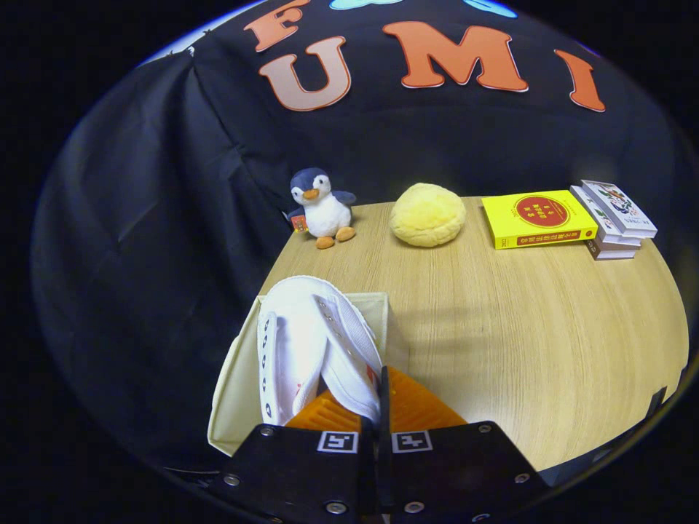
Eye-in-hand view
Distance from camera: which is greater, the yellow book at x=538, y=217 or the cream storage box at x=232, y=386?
The yellow book.
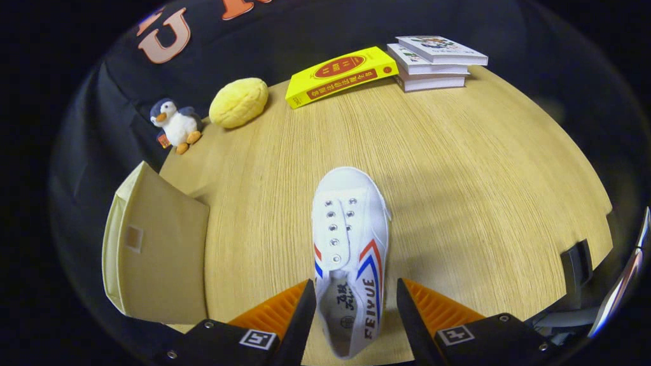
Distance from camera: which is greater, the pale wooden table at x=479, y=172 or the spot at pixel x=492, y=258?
The pale wooden table at x=479, y=172.
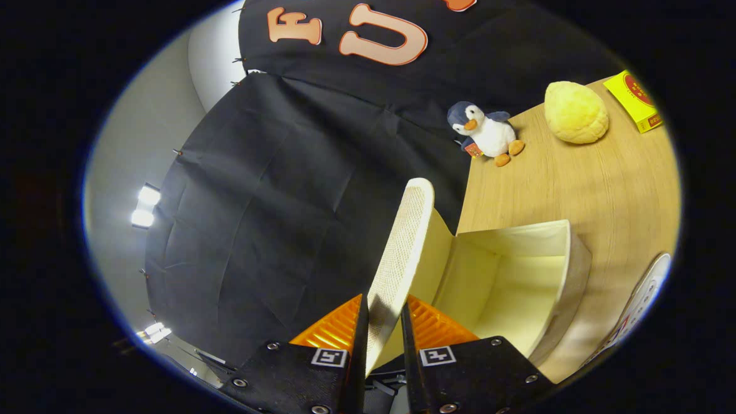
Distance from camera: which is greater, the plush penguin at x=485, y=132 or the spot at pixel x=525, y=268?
The plush penguin at x=485, y=132.
